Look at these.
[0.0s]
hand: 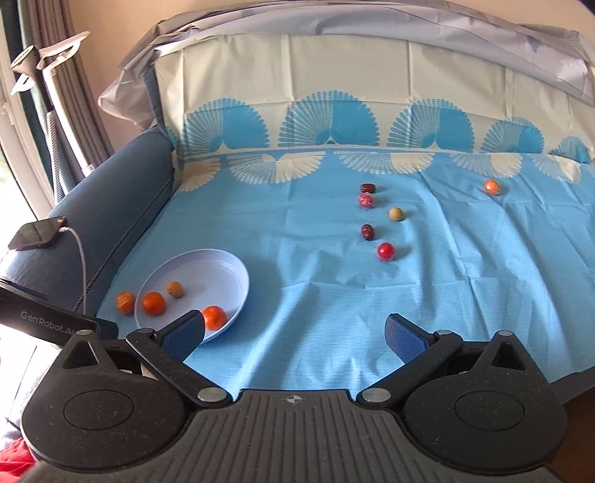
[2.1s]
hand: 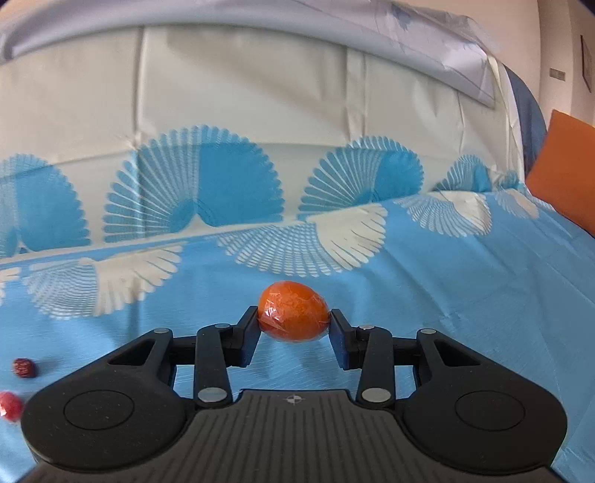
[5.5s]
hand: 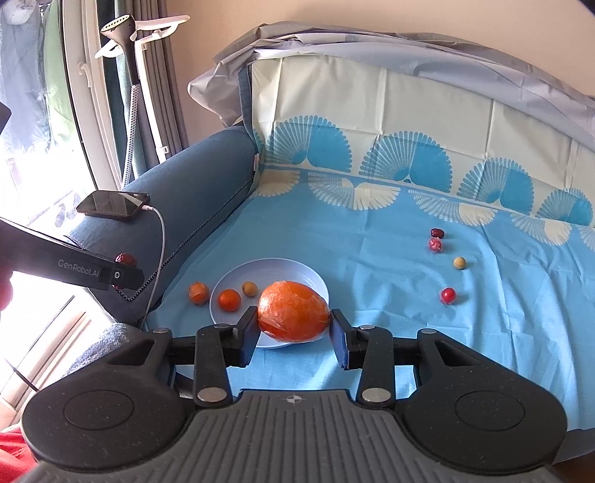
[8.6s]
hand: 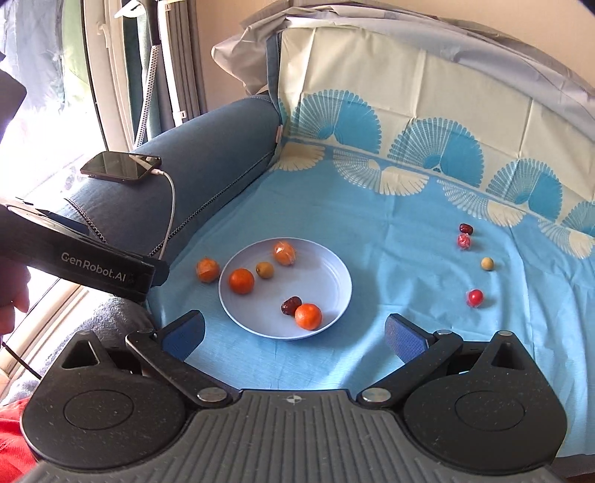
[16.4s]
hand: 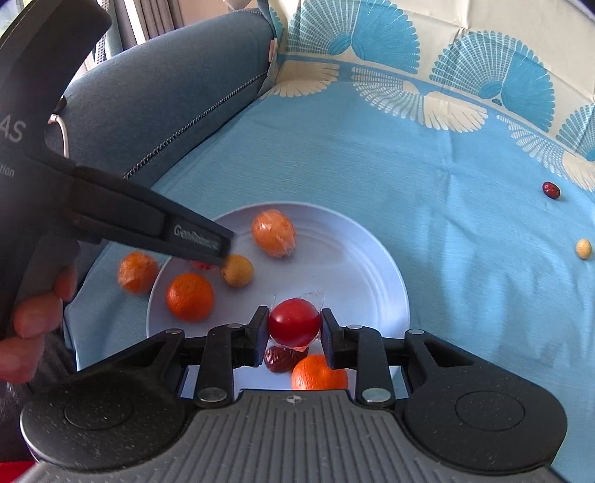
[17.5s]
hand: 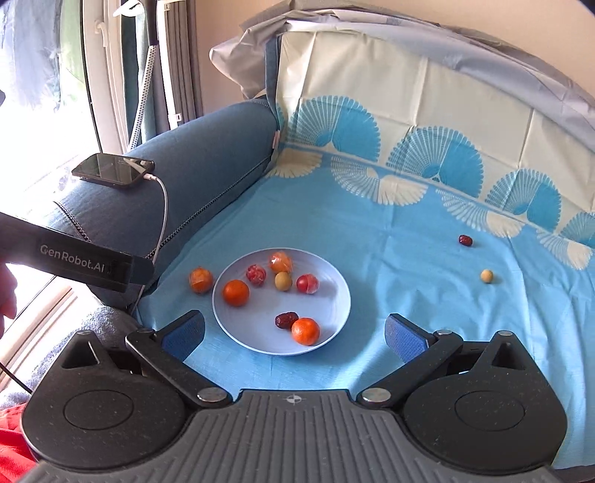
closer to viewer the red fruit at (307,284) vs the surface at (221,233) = the red fruit at (307,284)
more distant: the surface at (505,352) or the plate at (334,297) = the plate at (334,297)
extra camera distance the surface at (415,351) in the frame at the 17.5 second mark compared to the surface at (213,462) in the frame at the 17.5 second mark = 0.062 m
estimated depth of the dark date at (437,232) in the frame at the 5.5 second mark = 0.578 m
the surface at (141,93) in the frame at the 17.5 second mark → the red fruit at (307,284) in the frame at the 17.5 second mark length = 0.751 m
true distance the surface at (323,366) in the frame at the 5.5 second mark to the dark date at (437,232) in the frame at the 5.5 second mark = 0.408 m
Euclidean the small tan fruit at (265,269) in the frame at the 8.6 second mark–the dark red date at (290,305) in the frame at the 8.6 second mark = 0.078 m
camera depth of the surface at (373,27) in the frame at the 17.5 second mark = 0.507 m
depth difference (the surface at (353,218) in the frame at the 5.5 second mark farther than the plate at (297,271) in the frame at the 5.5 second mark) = 0.156 m
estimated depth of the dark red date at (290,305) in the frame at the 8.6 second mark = 0.382 m
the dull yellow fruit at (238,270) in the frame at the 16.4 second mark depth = 0.217 m
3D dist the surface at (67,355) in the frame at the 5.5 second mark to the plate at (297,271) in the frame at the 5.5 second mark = 1.053 m
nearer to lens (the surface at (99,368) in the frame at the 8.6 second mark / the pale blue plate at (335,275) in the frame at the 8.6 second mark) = the surface at (99,368) in the frame at the 8.6 second mark
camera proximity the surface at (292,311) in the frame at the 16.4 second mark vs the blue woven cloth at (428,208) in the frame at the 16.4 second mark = the surface at (292,311) in the frame at the 16.4 second mark
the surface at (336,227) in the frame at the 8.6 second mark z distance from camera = 0.545 m
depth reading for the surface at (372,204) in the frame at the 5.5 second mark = 0.704 m
